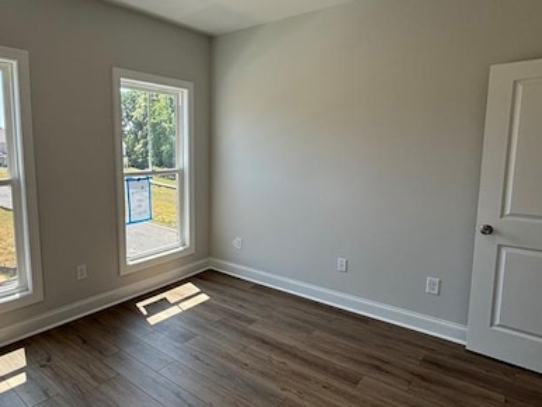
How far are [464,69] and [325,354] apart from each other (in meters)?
2.24

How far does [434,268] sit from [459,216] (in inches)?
17.4

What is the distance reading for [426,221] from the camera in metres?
3.04

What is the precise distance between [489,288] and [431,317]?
0.49 m

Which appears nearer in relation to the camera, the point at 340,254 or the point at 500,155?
the point at 500,155

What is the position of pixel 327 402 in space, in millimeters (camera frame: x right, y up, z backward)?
(293, -1138, -2193)

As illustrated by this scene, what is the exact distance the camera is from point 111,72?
9.38 feet

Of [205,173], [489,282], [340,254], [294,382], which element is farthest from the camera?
[205,173]

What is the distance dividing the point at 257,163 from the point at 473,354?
233 centimetres

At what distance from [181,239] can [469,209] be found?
2.68m

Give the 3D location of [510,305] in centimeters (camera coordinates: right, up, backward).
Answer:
(154, -67, -275)

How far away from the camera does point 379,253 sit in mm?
3243

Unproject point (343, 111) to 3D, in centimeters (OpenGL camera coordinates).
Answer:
(58, 81, -325)

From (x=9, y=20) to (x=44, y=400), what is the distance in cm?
249

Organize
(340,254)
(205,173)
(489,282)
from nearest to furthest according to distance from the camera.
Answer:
(489,282)
(340,254)
(205,173)

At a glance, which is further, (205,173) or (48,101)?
(205,173)

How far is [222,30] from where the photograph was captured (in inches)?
144

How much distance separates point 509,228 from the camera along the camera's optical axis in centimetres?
270

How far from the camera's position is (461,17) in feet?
9.02

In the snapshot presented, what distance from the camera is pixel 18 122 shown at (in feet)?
7.54

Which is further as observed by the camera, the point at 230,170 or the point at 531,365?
the point at 230,170

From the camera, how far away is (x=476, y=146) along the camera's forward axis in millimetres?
2812

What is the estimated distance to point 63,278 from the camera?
8.88 ft
